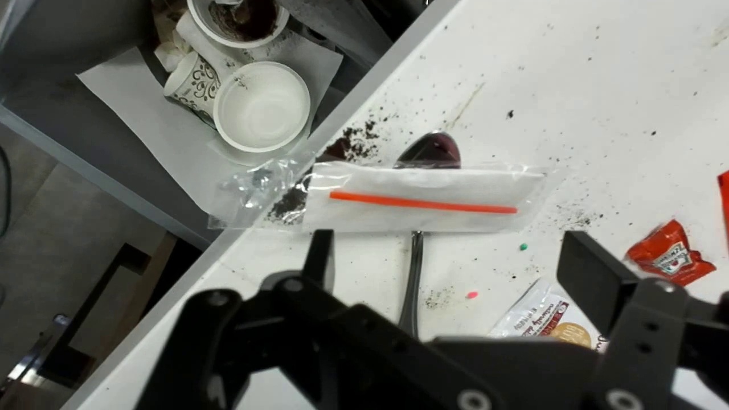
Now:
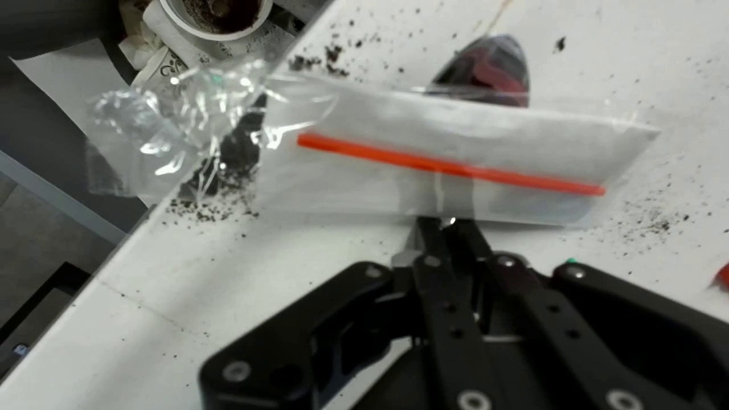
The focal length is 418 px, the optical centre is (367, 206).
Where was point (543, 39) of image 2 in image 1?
[499, 112]
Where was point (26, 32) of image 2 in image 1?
[84, 49]
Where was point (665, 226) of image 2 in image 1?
[587, 222]
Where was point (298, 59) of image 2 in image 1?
[349, 129]
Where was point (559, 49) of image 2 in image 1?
[510, 117]
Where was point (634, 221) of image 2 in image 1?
[565, 218]
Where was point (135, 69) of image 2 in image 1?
[167, 72]
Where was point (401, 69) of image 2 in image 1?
[411, 132]
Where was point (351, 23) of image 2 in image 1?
[381, 108]
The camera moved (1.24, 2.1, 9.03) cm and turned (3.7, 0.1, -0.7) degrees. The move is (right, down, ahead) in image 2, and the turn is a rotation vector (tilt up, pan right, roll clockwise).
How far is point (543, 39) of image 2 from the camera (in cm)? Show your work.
Same point in image 1: (499, 112)
Lens distortion: small
With the camera's turn undone = (499, 112) rotated by (-3.7, -0.1, 0.7) degrees = (498, 142)
Parallax in y = 142 − 39 = 103 px
Pixels from centre = 142 − 206 = -64 px
Depth = (focal length × move down − pixels from centre × move ahead) / parallax = (418 × 2.1 − (-64) × 9.03) / 103 = (877.8 − (-577.92)) / 103 = 1455.72 / 103 = 14.1 cm
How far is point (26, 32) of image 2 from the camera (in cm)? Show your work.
Same point in image 1: (84, 49)
Lens distortion: small
With the camera's turn undone = (84, 49) rotated by (-3.7, -0.1, 0.7) degrees = (91, 76)
Parallax in x = 91 − 26 = 65 px
Pixels from centre = 91 − 367 = -276 px
Depth = (focal length × move right − pixels from centre × move ahead) / parallax = (418 × 1.24 − (-276) × 9.03) / 65 = (518.32 − (-2492.28)) / 65 = 3010.6 / 65 = 46.3 cm
